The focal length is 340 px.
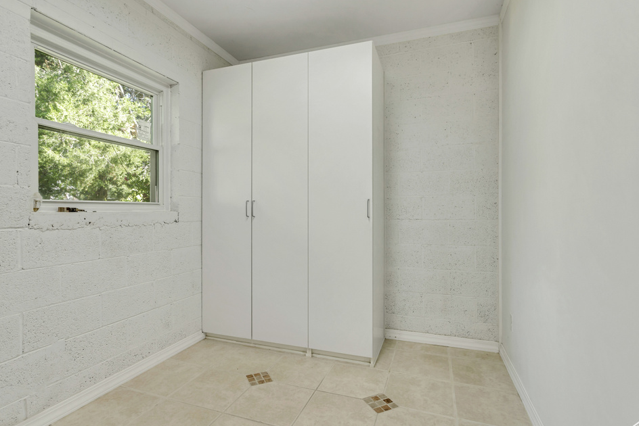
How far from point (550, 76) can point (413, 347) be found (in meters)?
2.03

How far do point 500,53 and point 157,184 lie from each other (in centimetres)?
273

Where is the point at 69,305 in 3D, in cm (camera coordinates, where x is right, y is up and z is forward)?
(-135, -50, 182)

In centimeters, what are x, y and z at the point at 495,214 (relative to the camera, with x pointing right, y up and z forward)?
(134, -1, 263)

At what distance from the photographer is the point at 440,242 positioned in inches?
108

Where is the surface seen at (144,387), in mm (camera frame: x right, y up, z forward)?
(-1061, -1060, 2053)

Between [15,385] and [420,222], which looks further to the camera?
[420,222]

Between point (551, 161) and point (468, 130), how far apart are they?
4.13 ft

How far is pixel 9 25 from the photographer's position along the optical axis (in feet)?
5.18

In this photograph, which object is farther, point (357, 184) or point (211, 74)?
point (211, 74)

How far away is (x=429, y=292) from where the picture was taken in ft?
9.10

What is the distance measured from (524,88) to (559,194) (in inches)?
32.1

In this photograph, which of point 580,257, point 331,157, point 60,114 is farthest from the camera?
point 331,157

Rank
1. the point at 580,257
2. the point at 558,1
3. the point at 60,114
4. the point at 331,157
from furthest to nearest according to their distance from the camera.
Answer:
the point at 331,157 → the point at 60,114 → the point at 558,1 → the point at 580,257

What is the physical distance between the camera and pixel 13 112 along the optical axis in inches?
62.9

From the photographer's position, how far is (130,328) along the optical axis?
2174 mm

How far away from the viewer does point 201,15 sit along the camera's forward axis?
8.33ft

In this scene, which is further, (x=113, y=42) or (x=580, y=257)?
(x=113, y=42)

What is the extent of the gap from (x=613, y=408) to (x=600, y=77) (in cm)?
98

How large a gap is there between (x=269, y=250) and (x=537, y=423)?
6.07ft

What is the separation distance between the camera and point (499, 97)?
8.55 ft

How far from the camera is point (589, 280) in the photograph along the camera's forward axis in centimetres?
114

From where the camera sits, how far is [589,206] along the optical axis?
1150 millimetres
